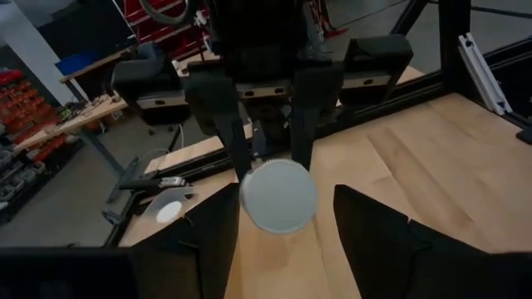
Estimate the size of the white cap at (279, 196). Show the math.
True size ≈ 2.5 cm
Edges: (261, 165), (298, 228)
Apparent size = √((298 − 261)² + (228 − 165)²) = 73 px
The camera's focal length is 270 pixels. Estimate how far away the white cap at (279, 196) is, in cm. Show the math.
Depth = focal length × true size / apparent size = 270 × 2.5 / 73 = 9.2 cm
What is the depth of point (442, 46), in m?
0.499
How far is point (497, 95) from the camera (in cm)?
44.6
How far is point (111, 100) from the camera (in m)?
2.455
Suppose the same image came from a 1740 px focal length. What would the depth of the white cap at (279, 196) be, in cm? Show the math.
Depth = focal length × true size / apparent size = 1740 × 2.5 / 73 = 59.6 cm
